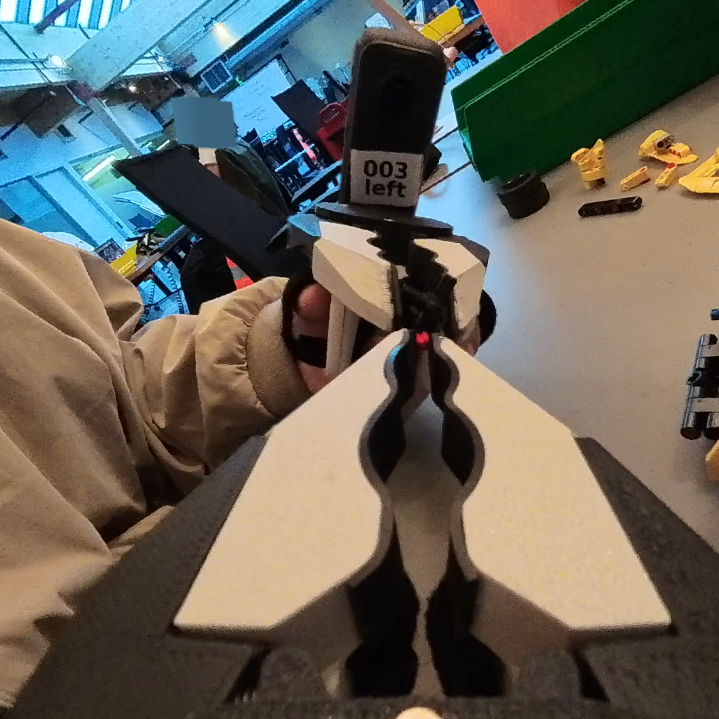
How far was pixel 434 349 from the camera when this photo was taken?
4.85 inches

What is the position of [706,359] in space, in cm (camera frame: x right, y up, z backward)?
(14.7, -0.1, -19.4)

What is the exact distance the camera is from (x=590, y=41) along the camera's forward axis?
47.1cm

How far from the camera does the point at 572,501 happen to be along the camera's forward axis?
0.249ft

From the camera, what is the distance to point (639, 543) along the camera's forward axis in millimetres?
67

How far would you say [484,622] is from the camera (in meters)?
0.067

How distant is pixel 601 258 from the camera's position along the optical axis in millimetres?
346

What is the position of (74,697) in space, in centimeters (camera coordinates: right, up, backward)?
(-3.1, -3.8, -5.9)

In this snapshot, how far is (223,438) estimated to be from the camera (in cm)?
41.2

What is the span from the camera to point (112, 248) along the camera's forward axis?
395.6cm

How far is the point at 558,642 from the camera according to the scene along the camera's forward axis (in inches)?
2.27

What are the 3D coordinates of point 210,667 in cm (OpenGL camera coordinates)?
(-1.7, -3.7, -6.0)
